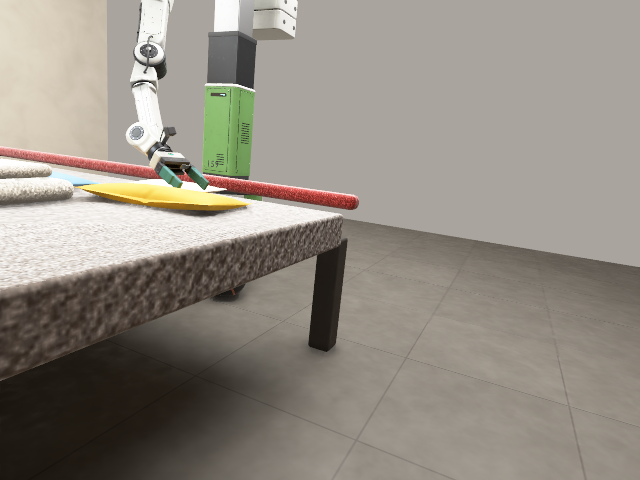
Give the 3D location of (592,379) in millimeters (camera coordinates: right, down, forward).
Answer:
(942, 482, 1403)

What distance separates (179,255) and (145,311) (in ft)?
0.311

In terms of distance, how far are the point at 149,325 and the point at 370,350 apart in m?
0.806

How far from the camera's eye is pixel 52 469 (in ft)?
2.657

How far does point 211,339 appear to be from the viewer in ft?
4.651

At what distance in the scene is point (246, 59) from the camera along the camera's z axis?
1861 millimetres

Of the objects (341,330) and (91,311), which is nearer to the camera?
(91,311)

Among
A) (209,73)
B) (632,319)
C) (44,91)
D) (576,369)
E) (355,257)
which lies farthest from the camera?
(44,91)

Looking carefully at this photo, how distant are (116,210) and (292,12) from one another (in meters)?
1.611

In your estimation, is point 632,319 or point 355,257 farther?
point 355,257

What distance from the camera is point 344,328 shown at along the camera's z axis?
1.620m

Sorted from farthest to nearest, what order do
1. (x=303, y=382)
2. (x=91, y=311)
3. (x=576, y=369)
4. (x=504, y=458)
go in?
(x=576, y=369), (x=303, y=382), (x=504, y=458), (x=91, y=311)

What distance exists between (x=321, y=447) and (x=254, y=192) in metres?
0.886

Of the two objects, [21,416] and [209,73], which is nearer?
[21,416]

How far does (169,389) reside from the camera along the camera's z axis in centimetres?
110.8

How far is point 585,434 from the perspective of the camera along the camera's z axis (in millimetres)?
1093

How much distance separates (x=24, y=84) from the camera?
4.011 m

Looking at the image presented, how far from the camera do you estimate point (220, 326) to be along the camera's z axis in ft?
5.009

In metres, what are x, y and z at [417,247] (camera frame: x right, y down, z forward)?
(0.809, 0.062, 3.369)

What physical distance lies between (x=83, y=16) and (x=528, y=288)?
200.26 inches

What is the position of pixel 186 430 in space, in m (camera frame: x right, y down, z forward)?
(-0.315, 0.449, 0.957)

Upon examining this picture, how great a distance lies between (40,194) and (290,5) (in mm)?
1631

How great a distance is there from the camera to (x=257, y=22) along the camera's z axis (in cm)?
201.4
